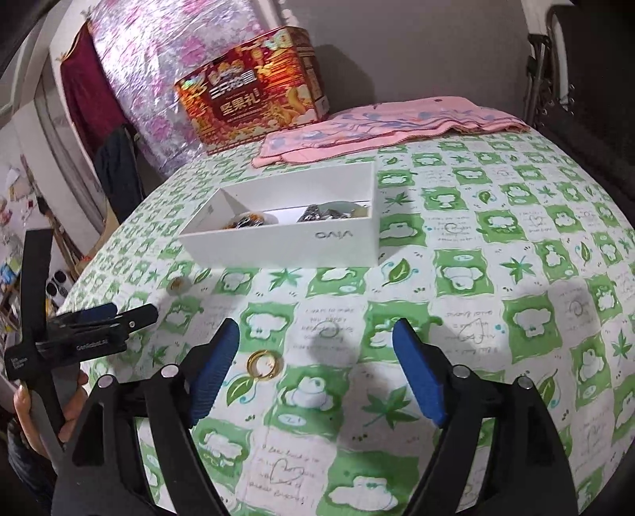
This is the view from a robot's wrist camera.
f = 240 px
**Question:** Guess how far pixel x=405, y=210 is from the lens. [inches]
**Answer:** 8.5 inches

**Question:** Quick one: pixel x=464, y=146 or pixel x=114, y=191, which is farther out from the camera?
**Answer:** pixel x=114, y=191

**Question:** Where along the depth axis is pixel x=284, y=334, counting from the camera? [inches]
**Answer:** 6.3 inches

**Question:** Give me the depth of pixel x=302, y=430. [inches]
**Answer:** 4.3 inches

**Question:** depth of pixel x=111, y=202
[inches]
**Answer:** 36.7 inches

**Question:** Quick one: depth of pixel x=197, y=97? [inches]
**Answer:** 20.9 inches

